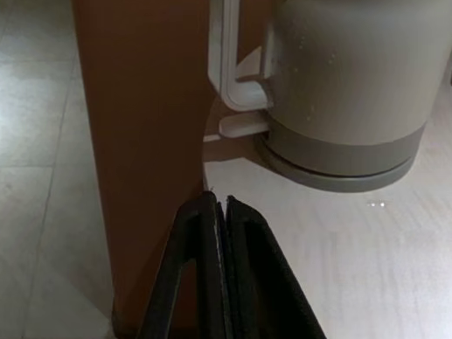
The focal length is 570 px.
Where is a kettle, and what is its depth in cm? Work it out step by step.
Location: (339, 91)
Edges: (208, 55), (450, 55)
Size in pixels = 450 - 208 = 242 px
Real size ≈ 17.1 cm
Depth = focal length * real size / size in pixels = 570 * 17.1 / 242 = 40.3 cm
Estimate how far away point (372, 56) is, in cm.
38.0
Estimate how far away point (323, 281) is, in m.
0.398
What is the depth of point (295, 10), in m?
0.387
